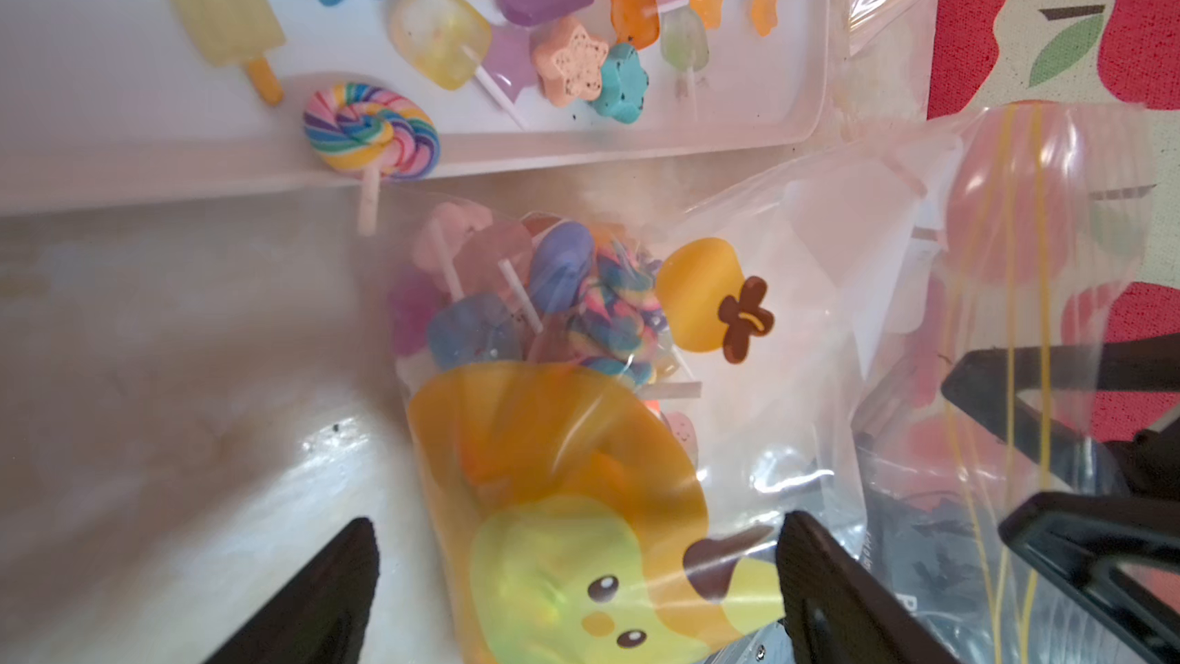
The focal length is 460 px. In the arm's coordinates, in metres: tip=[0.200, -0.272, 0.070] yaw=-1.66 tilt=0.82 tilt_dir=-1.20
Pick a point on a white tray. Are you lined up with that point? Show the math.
White tray: pixel (77, 109)
Going straight down, the gripper lands at: (569, 534)
Offset right in the image ≈ -0.065 m
Offset up in the image ≈ 0.078 m
Image right, in the arm's axes = (cos(yaw), sin(yaw)) = (cos(-1.66), sin(-1.66)) = (-0.089, -0.996)
Image up, in the arm's axes = (-sin(yaw), cos(yaw)) = (0.996, -0.089)
Move = offset right × image right + offset up × image up = -0.065 × (-0.089, -0.996) + 0.078 × (0.996, -0.089) = (0.083, 0.058) m
New position = tip + move = (0.200, -0.272) + (0.083, 0.058) = (0.283, -0.214) m
Length of the move = √(0.083² + 0.058²) = 0.101 m
Lined up (within 0.02 m)? 0.101 ≥ 0.02, so no
